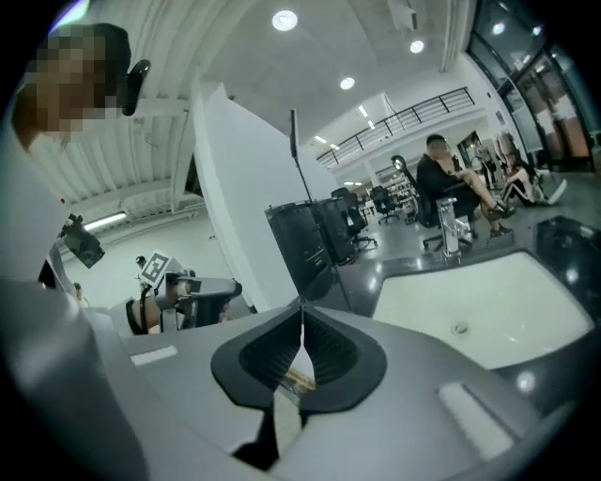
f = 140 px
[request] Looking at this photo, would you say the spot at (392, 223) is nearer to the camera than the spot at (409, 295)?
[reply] No
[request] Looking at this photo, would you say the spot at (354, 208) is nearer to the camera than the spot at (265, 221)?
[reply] No
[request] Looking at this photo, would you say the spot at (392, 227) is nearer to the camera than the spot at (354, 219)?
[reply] No
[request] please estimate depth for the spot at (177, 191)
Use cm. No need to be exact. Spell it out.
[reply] Two hundred twelve centimetres
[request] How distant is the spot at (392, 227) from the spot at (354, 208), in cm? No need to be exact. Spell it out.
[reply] One hundred forty-five centimetres
